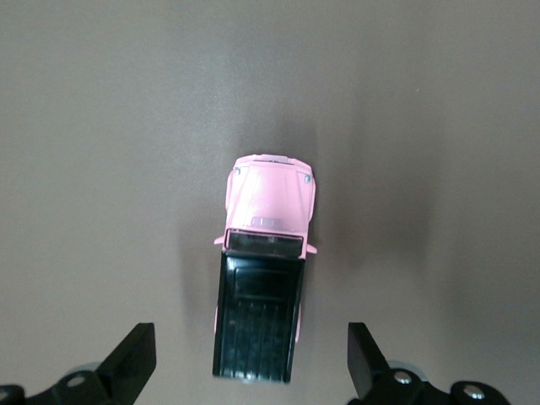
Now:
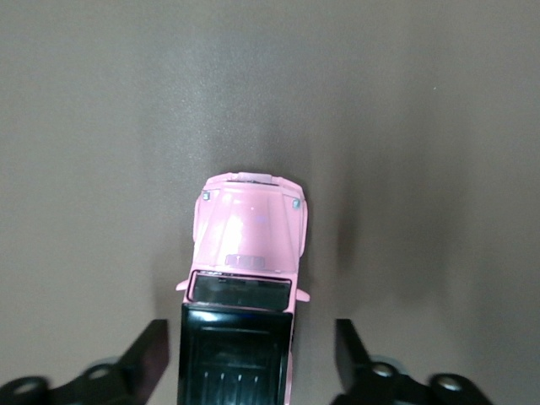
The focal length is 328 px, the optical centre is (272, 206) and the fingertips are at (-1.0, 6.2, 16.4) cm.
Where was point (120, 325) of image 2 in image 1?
[159, 278]
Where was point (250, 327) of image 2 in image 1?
[273, 269]
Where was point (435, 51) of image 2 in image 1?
[418, 54]
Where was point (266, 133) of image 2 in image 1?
[282, 124]
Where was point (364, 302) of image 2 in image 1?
[358, 260]
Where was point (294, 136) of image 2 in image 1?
[305, 127]
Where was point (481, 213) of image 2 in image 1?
[454, 195]
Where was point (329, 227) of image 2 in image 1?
[331, 200]
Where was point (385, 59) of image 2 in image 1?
[377, 61]
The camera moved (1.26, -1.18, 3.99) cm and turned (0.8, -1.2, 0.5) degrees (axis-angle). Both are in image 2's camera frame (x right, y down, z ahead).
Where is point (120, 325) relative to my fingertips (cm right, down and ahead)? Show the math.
Match in image 1: (159, 278)
Lens distortion: small
With the camera's turn undone = (159, 278) rotated by (-0.8, 1.2, -0.5) degrees = (167, 283)
Shift in x = 167 − 120 = 47 px
Pixels from centre = 167 − 272 = -105 px
Depth = (focal length × move right − pixels from centre × move ahead) ÷ shift = (328 × 1.26 − (-105) × 3.99) ÷ 47 = (413.28 − (-418.95)) ÷ 47 = 832.23 ÷ 47 = 17.7 cm
Right of the camera = (x − centre x) × depth ÷ focal length = (120 − 272) × 17.7 ÷ 328 = -8.2 cm
Down from the camera = (y − centre y) × depth ÷ focal length = (325 − 206) × 17.7 ÷ 328 = 6.4 cm
From the fingertips = (right, down, depth) − fingertips = (-8.2, 6.4, 17.7) − (-1.0, 6.2, 16.4) = (-7.2, 0.2, 1.3) cm
Between the fingers? no
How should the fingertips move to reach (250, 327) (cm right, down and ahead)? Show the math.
Match in image 1: (273, 269)
Lens distortion: small
With the camera's turn undone = (273, 269) rotated by (-0.8, 1.2, -0.5) degrees = (280, 274)
Shift in y = 274 − 327 = -53 px
Pixels from centre = 274 − 206 = 68 px
Depth = (focal length × move down − pixels from centre × move ahead) ÷ shift = (328 × (-1.18) − 68 × 3.99) ÷ (-53) = (-387.04 − 271.32) ÷ (-53) = -658.36 ÷ (-53) = 12.4 cm
Right of the camera = (x − centre x) × depth ÷ focal length = (250 − 272) × 12.4 ÷ 328 = -0.8 cm
Down from the camera = (y − centre y) × depth ÷ focal length = (327 − 206) × 12.4 ÷ 328 = 4.6 cm
From the fingertips = (right, down, depth) − fingertips = (-0.8, 4.6, 12.4) − (-1.0, 6.2, 16.4) = (0.2, -1.6, -4.0) cm
Between the fingers? no
